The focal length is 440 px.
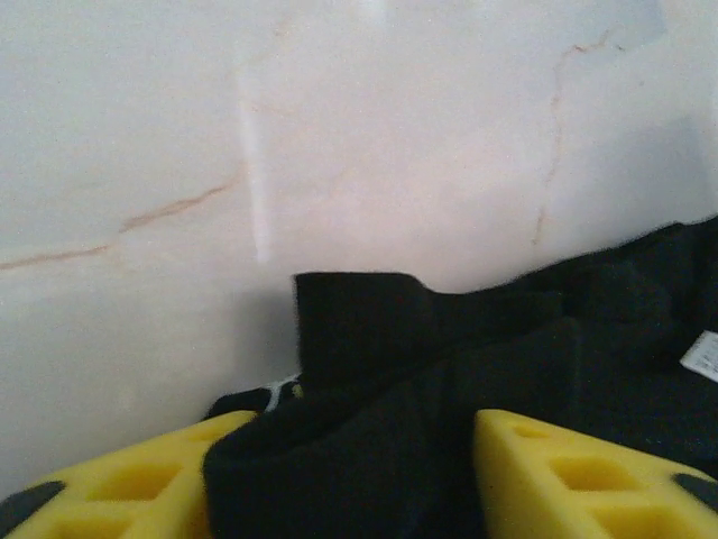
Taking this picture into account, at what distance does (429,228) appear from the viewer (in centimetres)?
13.9

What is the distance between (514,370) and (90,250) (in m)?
0.09

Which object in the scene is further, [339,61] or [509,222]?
[509,222]

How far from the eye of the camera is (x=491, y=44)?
16.9 cm

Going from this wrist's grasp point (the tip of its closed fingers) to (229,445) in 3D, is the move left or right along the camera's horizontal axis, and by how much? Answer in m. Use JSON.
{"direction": "left", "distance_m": 0.023}

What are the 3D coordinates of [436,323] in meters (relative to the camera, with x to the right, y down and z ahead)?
(0.021, 0.015, 0.118)

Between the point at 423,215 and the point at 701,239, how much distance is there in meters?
0.15

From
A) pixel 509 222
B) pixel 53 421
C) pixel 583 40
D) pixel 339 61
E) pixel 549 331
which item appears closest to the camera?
pixel 53 421

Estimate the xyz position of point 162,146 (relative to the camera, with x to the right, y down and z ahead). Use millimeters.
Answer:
(-45, -28, 99)

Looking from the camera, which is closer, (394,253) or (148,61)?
(148,61)

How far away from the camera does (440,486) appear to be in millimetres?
85

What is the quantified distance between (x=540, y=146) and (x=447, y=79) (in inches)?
2.02

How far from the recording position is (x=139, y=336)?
0.09 meters

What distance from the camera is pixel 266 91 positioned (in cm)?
11.5

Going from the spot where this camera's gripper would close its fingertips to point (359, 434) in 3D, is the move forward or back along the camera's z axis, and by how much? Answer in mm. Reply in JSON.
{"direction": "back", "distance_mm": 21}

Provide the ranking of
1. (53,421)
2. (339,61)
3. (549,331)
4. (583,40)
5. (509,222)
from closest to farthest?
(53,421) < (549,331) < (339,61) < (509,222) < (583,40)

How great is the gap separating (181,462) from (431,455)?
0.148ft

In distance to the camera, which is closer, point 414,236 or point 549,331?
point 549,331

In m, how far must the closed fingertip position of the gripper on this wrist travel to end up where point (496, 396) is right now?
0.03

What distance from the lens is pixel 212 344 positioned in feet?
0.33

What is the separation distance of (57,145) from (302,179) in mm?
54

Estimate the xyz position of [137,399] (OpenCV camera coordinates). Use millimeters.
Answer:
(-46, 27, 90)

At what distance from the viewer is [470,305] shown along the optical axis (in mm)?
129

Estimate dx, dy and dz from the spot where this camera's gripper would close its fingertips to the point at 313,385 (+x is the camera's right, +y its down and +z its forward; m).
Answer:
(-0.011, -0.010, 0.001)

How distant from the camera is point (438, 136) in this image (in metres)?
0.15

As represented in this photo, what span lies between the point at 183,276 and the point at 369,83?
3.17 inches

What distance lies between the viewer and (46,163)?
87 mm
